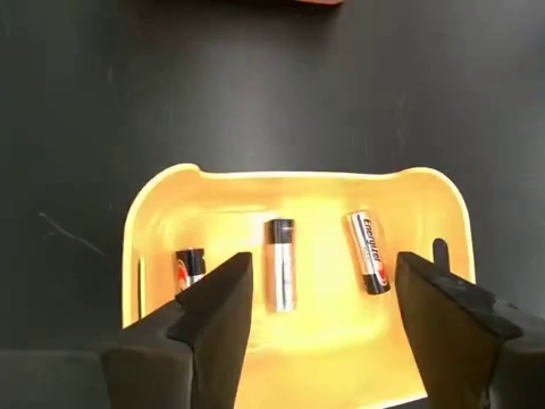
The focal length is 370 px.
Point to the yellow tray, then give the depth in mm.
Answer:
(229, 236), 200 mm

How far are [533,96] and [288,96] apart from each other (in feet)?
0.69

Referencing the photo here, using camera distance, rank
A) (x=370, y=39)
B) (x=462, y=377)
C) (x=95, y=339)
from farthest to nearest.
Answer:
(x=370, y=39)
(x=95, y=339)
(x=462, y=377)

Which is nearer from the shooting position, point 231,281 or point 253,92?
point 231,281

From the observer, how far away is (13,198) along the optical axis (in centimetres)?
18.3

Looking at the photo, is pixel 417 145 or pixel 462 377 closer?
pixel 462 377

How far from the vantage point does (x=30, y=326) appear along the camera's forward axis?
17.7 cm

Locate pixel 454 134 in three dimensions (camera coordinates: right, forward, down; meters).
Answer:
(0.131, 0.258, -0.050)

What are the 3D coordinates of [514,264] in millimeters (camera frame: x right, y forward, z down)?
(171, 249, 42)

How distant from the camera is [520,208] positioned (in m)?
0.26

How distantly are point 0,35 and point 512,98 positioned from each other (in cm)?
34.2

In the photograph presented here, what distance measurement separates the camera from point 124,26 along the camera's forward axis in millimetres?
213

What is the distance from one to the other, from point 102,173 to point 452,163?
22.3cm

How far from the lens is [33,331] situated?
6.97 inches

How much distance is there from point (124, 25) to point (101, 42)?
17 mm

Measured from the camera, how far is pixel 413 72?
260 mm

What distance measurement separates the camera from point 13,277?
0.18 metres

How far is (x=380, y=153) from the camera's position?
23.8 centimetres
